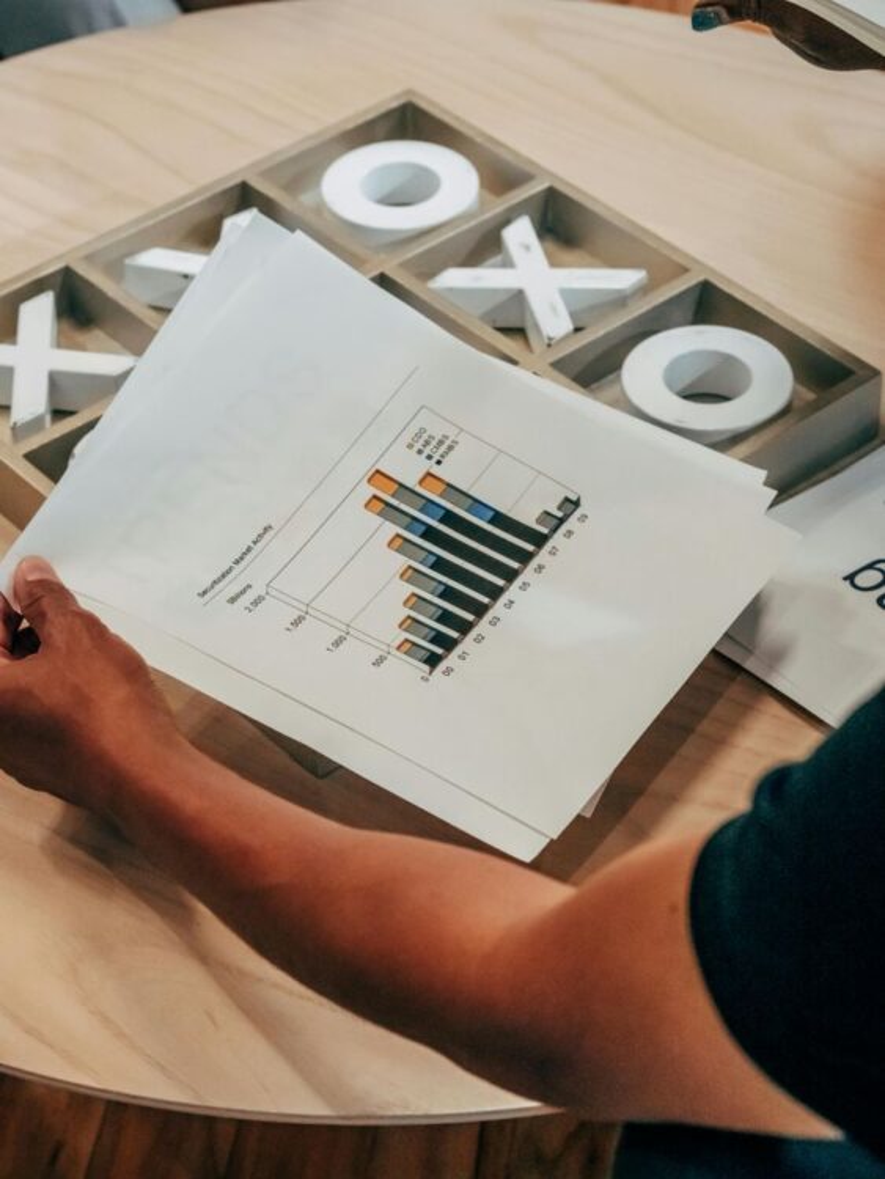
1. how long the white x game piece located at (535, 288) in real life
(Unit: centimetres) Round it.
10 cm
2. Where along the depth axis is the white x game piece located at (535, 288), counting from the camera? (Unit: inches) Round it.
45 in
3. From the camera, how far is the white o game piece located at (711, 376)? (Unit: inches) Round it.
44 in
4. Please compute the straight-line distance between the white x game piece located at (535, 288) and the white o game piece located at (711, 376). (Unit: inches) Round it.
4 in
